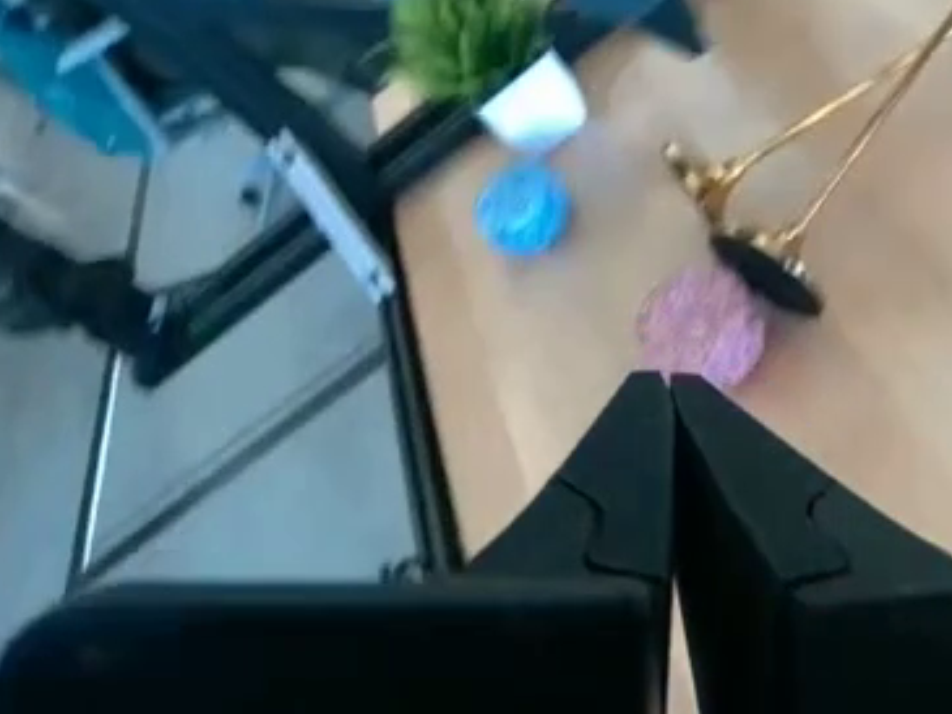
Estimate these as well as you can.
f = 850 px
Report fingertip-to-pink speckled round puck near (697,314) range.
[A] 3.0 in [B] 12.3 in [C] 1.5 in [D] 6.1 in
B
